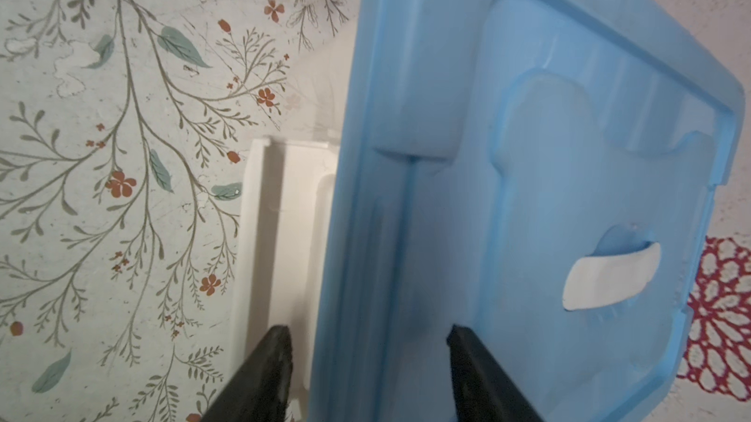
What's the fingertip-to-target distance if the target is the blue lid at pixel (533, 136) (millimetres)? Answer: I'd put it at 83 mm.
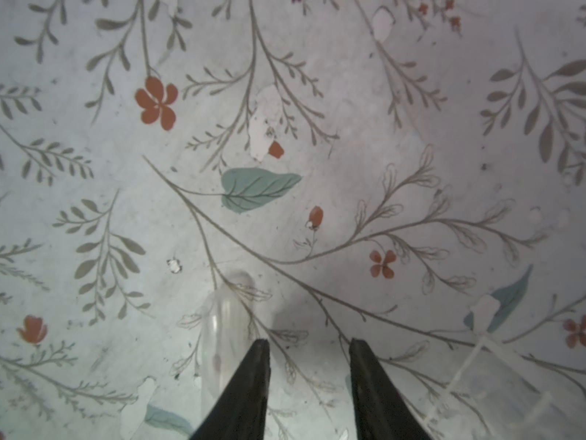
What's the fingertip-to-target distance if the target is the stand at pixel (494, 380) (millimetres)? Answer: I'd put it at 82 mm.
